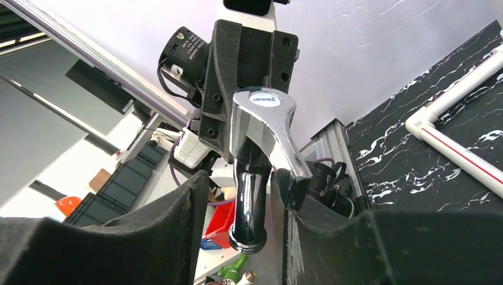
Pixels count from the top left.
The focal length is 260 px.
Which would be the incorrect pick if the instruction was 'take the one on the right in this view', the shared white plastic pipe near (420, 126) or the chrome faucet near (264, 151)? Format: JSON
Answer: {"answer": "the chrome faucet"}
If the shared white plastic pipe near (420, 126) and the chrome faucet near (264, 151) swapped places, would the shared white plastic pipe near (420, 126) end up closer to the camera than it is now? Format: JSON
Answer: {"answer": "yes"}
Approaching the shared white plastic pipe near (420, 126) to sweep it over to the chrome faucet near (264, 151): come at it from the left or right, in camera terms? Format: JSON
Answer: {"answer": "right"}
